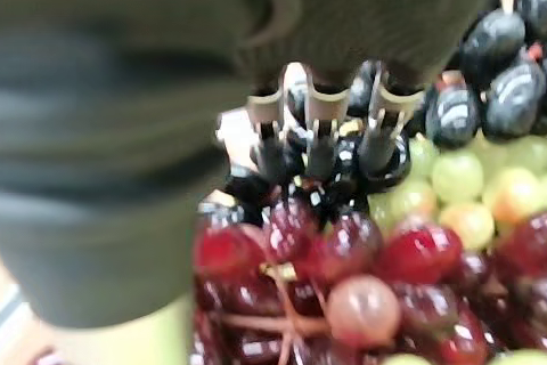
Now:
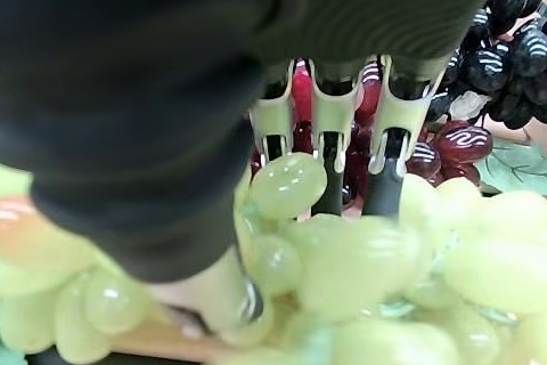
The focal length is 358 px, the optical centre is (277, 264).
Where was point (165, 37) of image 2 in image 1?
on the gripper
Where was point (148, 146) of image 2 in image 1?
on the gripper
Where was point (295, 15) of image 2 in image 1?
on the gripper
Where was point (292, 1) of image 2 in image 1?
on the gripper
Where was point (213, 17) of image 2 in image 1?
on the gripper
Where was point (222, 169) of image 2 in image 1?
on the gripper
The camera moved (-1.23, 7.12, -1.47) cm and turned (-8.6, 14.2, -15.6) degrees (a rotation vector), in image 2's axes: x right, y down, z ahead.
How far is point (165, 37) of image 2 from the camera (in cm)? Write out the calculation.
In image 1: it moves with the camera, so can't triangulate
Depth ≈ 4.4 cm
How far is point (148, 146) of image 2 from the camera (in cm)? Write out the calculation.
In image 1: it moves with the camera, so can't triangulate
Depth ≈ 5.2 cm
